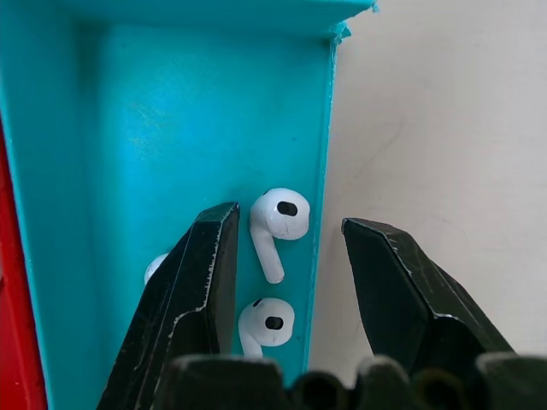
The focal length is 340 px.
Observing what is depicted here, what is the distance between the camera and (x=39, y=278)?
7.6cm

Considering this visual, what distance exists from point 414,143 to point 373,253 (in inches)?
1.68

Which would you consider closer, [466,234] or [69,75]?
[69,75]

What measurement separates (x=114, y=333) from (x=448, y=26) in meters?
0.144

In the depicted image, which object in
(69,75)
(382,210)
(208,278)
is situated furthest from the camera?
(382,210)

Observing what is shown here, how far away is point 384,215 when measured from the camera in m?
0.112

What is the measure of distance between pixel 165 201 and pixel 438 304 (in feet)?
0.263

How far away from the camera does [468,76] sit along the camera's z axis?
104 millimetres

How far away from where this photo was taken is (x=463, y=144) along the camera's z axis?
4.31 inches

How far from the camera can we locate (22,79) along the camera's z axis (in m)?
0.069

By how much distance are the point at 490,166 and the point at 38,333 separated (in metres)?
0.139

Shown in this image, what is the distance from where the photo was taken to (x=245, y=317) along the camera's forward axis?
10.7 centimetres

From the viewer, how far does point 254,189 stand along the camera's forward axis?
0.342 feet

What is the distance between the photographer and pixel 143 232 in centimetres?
10.8

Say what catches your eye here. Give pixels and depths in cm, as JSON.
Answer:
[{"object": "earbud", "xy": [275, 217], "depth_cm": 9.6}]

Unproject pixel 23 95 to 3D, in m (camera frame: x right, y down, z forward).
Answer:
(-0.052, -0.023, 0.070)

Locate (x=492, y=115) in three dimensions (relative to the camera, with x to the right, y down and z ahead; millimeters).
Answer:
(71, -28, 108)

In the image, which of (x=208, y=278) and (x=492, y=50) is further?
(x=492, y=50)
